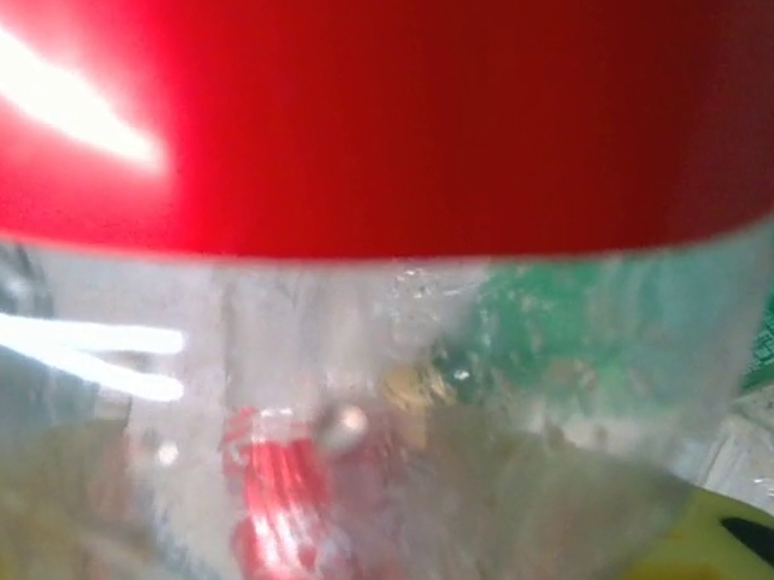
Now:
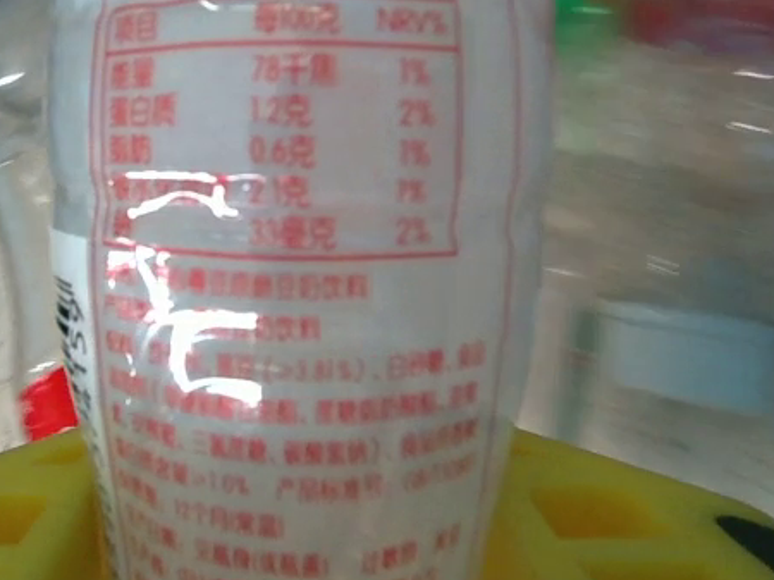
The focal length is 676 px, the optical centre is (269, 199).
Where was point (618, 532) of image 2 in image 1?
on the gripper
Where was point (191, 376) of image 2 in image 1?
moved
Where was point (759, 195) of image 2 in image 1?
out of view
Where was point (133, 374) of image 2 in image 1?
moved
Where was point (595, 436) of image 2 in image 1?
out of view
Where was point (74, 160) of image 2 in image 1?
moved
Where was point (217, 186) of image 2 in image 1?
out of view
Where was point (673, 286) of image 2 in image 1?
out of view
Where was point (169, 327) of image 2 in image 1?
moved
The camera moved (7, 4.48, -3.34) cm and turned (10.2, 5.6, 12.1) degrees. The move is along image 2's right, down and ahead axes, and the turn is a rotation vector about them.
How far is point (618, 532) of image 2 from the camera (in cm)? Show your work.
In image 1: it moves with the camera, so can't triangulate
Depth ≈ 6.9 cm
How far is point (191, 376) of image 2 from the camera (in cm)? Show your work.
In image 1: it moved, so can't triangulate
Depth ≈ 5.5 cm
